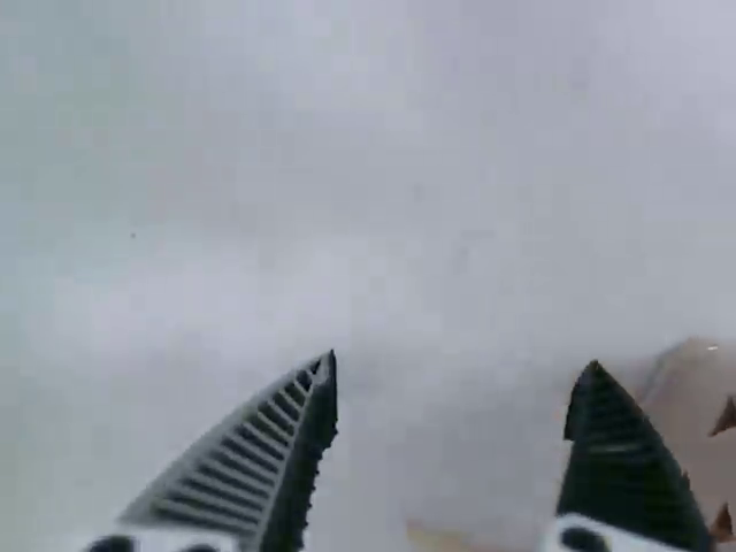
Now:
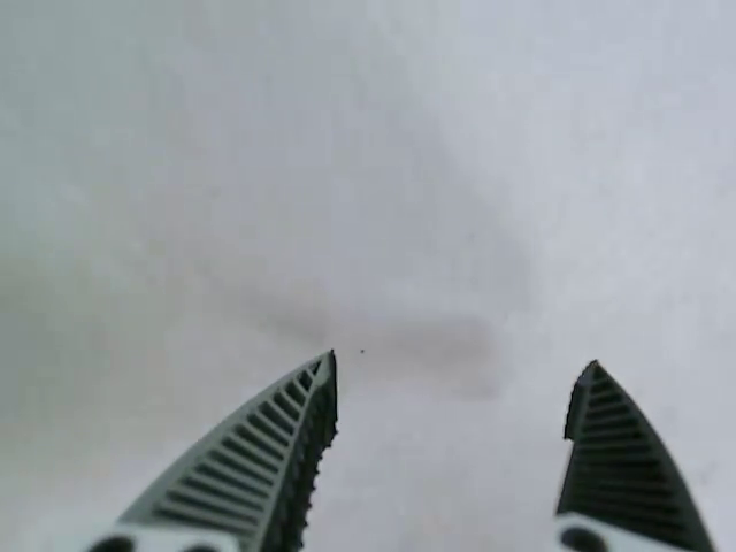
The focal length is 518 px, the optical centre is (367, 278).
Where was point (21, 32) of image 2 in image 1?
out of view
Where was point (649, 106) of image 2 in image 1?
out of view
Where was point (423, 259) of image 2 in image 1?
[152, 144]
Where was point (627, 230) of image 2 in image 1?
[308, 53]
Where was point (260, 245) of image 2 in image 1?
[20, 185]
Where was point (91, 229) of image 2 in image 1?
out of view
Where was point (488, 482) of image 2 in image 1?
[295, 306]
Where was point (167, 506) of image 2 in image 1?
on the gripper
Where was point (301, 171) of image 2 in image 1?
[25, 115]
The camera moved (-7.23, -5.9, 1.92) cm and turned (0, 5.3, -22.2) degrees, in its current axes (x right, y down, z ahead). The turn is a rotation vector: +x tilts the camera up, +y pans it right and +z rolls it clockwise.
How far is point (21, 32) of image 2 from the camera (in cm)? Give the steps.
Match in image 1: out of view, so can't triangulate
Depth ~ 11.3 cm
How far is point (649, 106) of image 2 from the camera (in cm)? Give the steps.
Match in image 1: out of view, so can't triangulate
Depth ~ 13.1 cm
